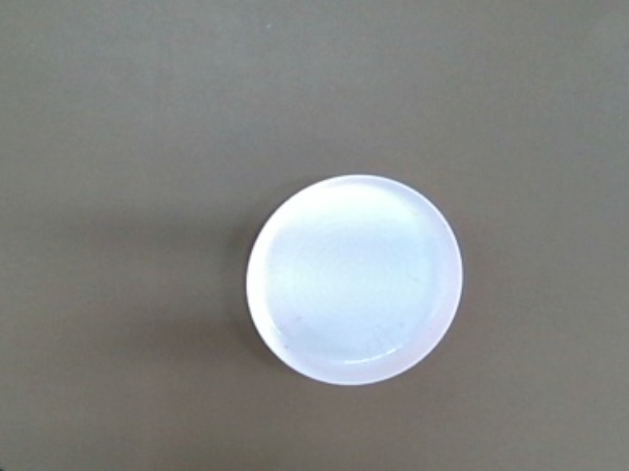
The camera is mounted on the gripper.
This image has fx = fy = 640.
Point (45, 470) sits 567 mm from the camera.
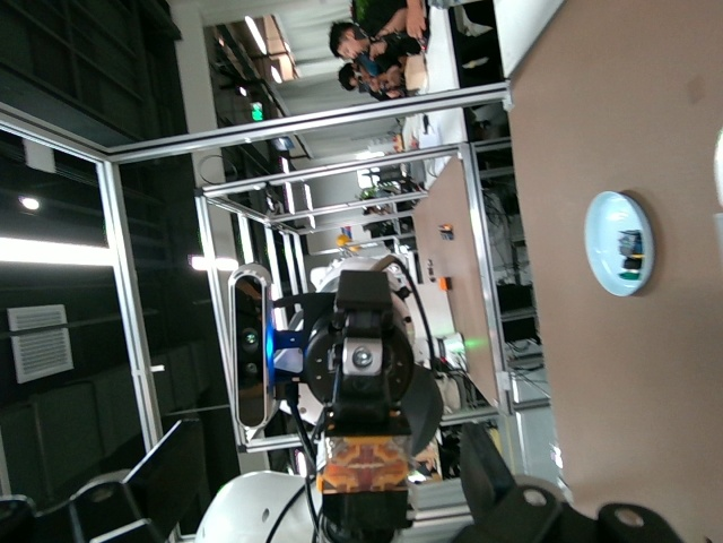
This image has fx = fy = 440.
Point (645, 214) sits 695 mm from the camera.
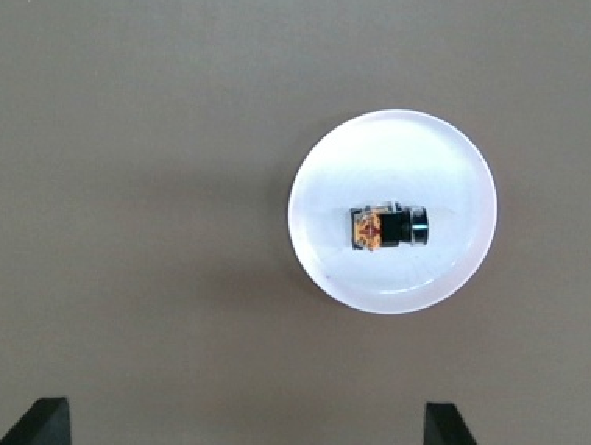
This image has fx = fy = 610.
Point (69, 122) sits 533 mm from the camera.
